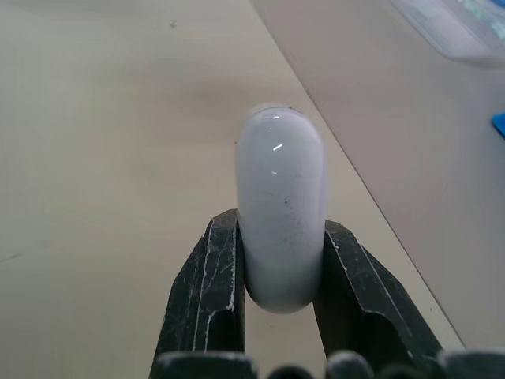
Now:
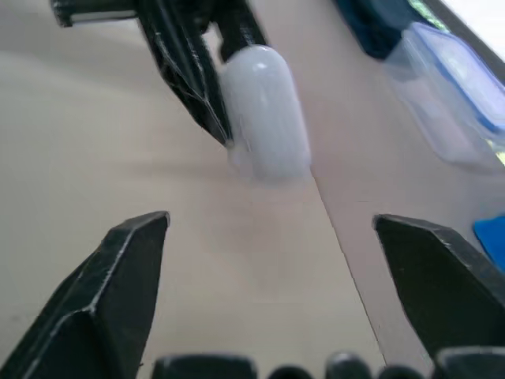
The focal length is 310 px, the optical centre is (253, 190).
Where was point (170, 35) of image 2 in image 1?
moved
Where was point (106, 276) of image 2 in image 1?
on the gripper
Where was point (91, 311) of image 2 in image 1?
on the gripper
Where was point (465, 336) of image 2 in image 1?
on the gripper
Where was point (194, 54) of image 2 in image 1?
moved
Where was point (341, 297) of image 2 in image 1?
[358, 209]
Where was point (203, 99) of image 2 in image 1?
moved
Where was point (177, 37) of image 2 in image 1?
moved
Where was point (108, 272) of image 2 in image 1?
on the gripper
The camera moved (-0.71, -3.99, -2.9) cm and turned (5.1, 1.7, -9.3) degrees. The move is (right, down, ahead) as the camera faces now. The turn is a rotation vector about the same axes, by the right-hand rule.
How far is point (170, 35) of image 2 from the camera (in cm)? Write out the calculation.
Match in image 1: it moved, so can't triangulate
Depth: about 11.6 cm
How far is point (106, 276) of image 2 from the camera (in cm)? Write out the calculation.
Match in image 1: it moves with the camera, so can't triangulate
Depth: about 6.2 cm
